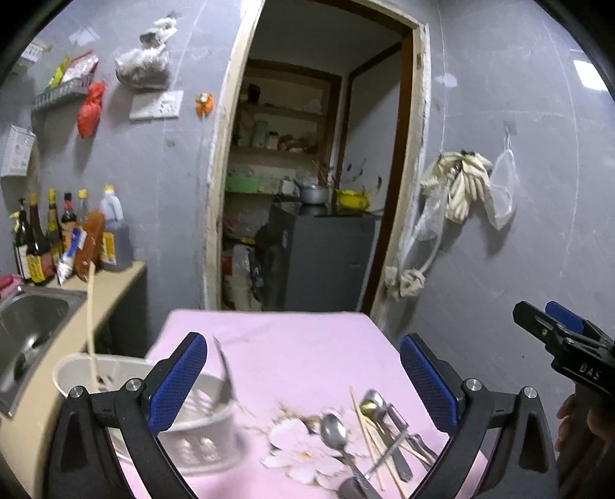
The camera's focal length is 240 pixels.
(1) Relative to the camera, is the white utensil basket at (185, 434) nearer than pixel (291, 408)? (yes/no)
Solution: Yes.
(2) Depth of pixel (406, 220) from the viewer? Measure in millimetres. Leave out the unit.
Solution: 875
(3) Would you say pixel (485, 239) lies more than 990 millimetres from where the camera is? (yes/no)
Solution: No.
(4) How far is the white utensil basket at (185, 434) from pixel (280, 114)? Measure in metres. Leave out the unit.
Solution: 2.179
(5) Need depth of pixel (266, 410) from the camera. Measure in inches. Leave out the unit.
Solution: 11.2
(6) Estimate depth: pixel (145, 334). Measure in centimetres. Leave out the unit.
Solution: 74.0
